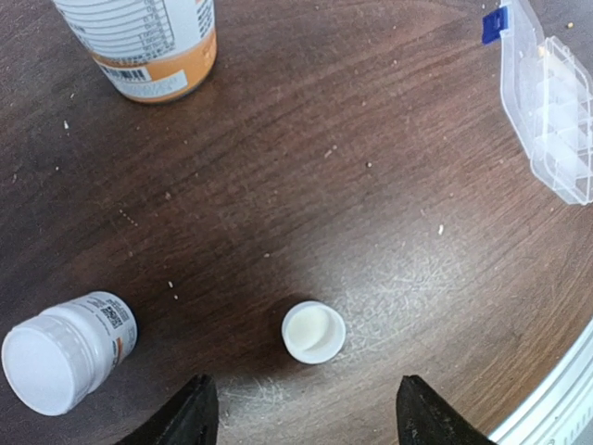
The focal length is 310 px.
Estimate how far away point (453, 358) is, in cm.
15.2
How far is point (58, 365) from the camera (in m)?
0.06
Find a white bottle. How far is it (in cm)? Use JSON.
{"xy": [60, 352], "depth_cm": 6.5}
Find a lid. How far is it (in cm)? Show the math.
Pixel: (313, 329)
Endpoints: (313, 301), (313, 363)
Apparent size = 363 - 301 = 62 px
True size ≈ 2.7 cm
Depth = focal length * true size / apparent size = 310 * 2.7 / 62 = 13.5 cm
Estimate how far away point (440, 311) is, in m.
0.15
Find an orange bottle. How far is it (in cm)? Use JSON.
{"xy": [153, 46], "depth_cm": 8.1}
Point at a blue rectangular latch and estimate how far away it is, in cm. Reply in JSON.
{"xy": [495, 22], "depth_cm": 13.2}
